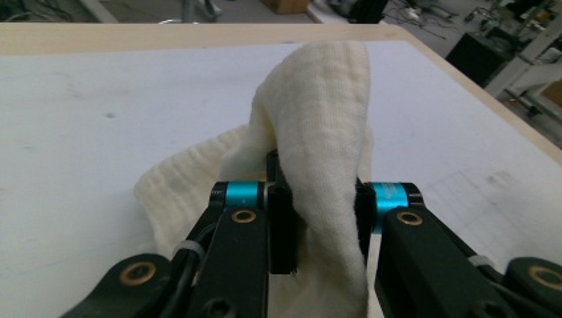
Camera-to-pixel (x=228, y=61) range (millimeters)? Answer in a sentence.

From the viewpoint of this photo, pixel (x=228, y=61) is 340mm away.

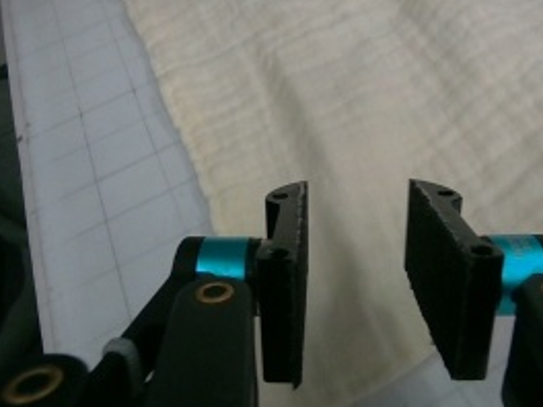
Camera-to-pixel (x=297, y=192) range (millimeters)? Answer in a sentence.

From the viewpoint of this photo, pixel (x=297, y=192) is 96mm away.

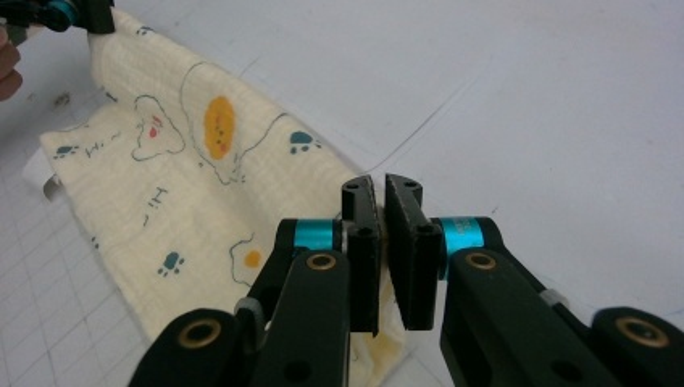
Camera-to-pixel (x=415, y=300) range (millimeters)? Answer in a sentence.

From the viewpoint of this photo, pixel (x=415, y=300) is 78mm away.

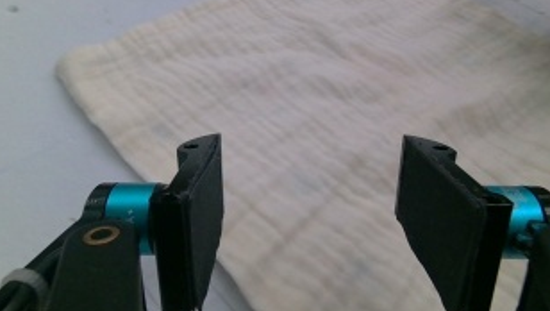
Camera-to-pixel (x=104, y=260) range (millimeters)? Answer in a sentence.

From the viewpoint of this photo, pixel (x=104, y=260) is 61mm away.

